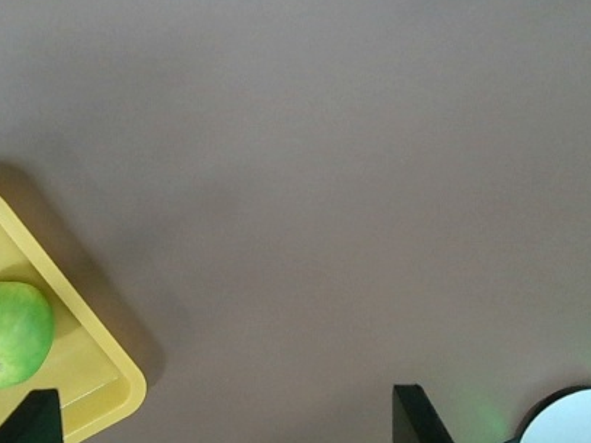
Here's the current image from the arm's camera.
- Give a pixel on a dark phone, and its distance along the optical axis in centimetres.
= No dark phone in view.
